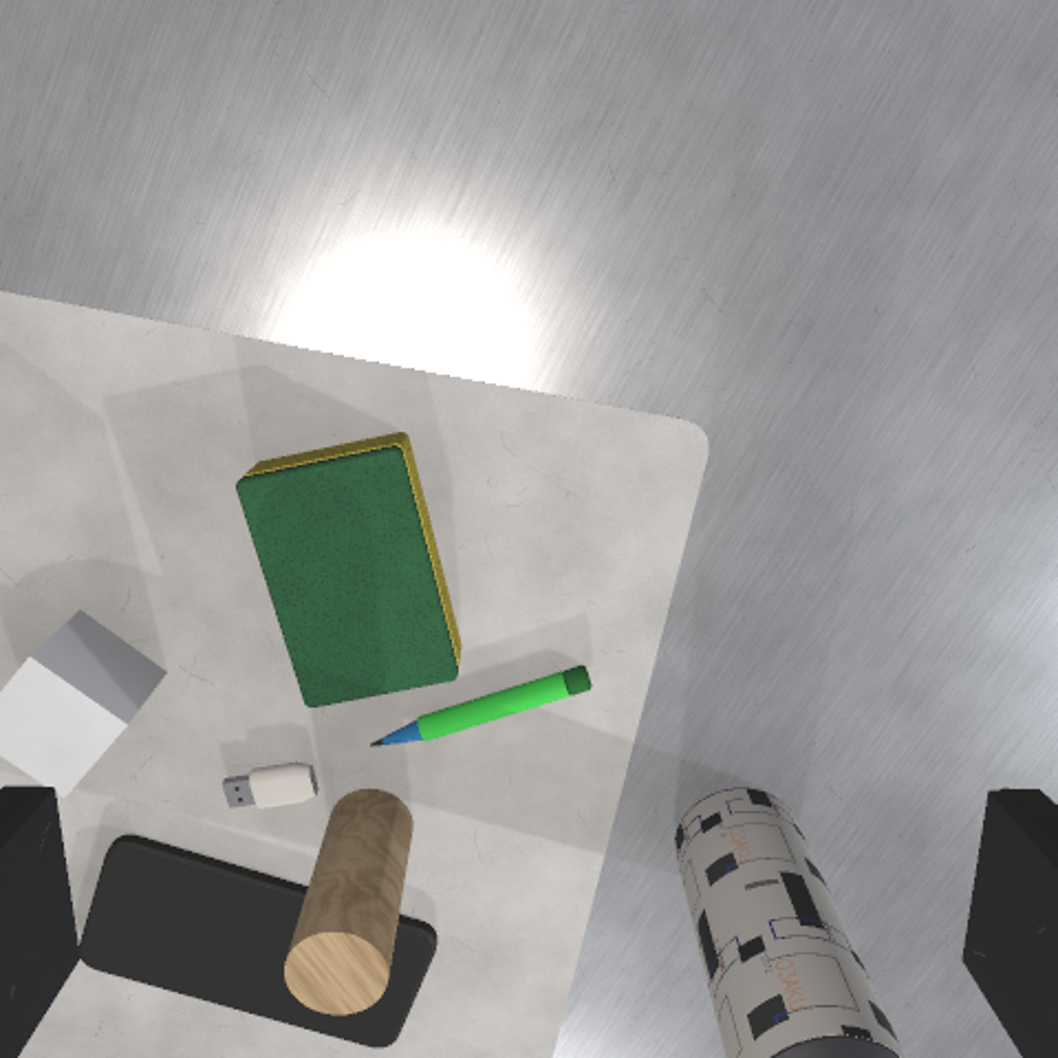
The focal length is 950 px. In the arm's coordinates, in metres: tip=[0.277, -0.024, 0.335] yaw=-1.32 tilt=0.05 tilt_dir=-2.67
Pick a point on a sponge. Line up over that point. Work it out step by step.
Sponge: pixel (353, 569)
Going straight down, the gripper lands at: (517, 417)
Offset right in the image ≈ -0.058 m
Offset up in the image ≈ -0.048 m
Image right, in the arm's axes = (cos(yaw), sin(yaw)) = (cos(-1.32), sin(-1.32)) = (0.248, -0.969)
Image up, in the arm's axes = (-sin(yaw), cos(yaw)) = (0.969, 0.248)
Move = offset right × image right + offset up × image up = -0.058 × (0.248, -0.969) + (-0.048) × (0.969, 0.248) = (-0.061, 0.044) m
Goal = tip + move = (0.277, -0.024) + (-0.061, 0.044) = (0.216, 0.020) m
Length of the move = √((-0.061)² + 0.044²) = 0.075 m
Lined up to begin with (within 0.02 m)? 0.075 ≥ 0.02, so no
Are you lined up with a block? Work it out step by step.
Block: pixel (67, 704)
Going straight down, the gripper lands at: (517, 417)
Offset right in the image ≈ -0.159 m
Offset up in the image ≈ -0.094 m
Image right, in the arm's axes = (cos(yaw), sin(yaw)) = (cos(-1.32), sin(-1.32)) = (0.248, -0.969)
Image up, in the arm's axes = (-sin(yaw), cos(yaw)) = (0.969, 0.248)
Move = offset right × image right + offset up × image up = -0.159 × (0.248, -0.969) + (-0.094) × (0.969, 0.248) = (-0.131, 0.131) m
Goal = tip + move = (0.277, -0.024) + (-0.131, 0.131) = (0.146, 0.107) m
Length of the move = √((-0.131)² + 0.131²) = 0.185 m
Lined up (within 0.02 m)? 0.185 ≥ 0.02, so no
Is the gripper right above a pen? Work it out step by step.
Pen: pixel (492, 706)
Going straight down, the gripper lands at: (517, 417)
Offset right in the image ≈ -0.009 m
Offset up in the image ≈ -0.113 m
Image right, in the arm's axes = (cos(yaw), sin(yaw)) = (cos(-1.32), sin(-1.32)) = (0.248, -0.969)
Image up, in the arm's axes = (-sin(yaw), cos(yaw)) = (0.969, 0.248)
Move = offset right × image right + offset up × image up = -0.009 × (0.248, -0.969) + (-0.113) × (0.969, 0.248) = (-0.112, -0.019) m
Goal = tip + move = (0.277, -0.024) + (-0.112, -0.019) = (0.165, -0.043) m
Length of the move = √((-0.112)² + (-0.019)²) = 0.114 m
Lined up (within 0.02 m)? 0.114 ≥ 0.02, so no
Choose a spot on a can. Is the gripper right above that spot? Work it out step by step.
Can: pixel (774, 937)
Going straight down, the gripper lands at: (517, 417)
Offset right in the image ≈ 0.086 m
Offset up in the image ≈ -0.156 m
Image right, in the arm's axes = (cos(yaw), sin(yaw)) = (cos(-1.32), sin(-1.32)) = (0.248, -0.969)
Image up, in the arm's axes = (-sin(yaw), cos(yaw)) = (0.969, 0.248)
Move = offset right × image right + offset up × image up = 0.086 × (0.248, -0.969) + (-0.156) × (0.969, 0.248) = (-0.130, -0.122) m
Goal = tip + move = (0.277, -0.024) + (-0.130, -0.122) = (0.147, -0.146) m
Length of the move = √((-0.130)² + (-0.122)²) = 0.178 m
Lined up (within 0.02 m)? 0.178 ≥ 0.02, so no
